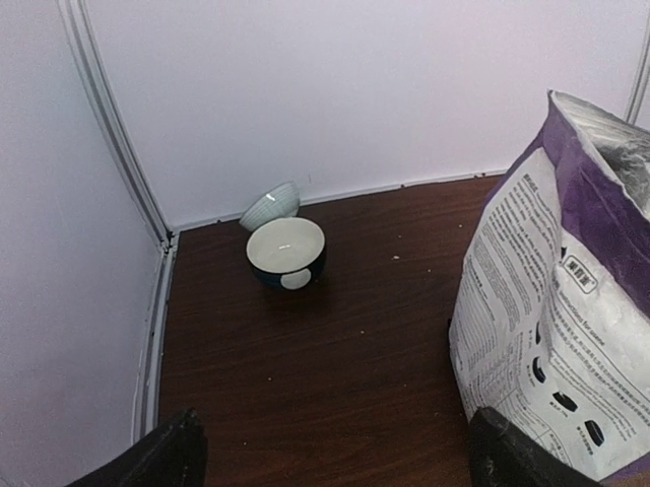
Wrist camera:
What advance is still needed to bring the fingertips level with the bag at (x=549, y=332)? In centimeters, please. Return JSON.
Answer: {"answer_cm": 6.8}
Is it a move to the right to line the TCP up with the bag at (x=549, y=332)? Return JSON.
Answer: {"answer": true}
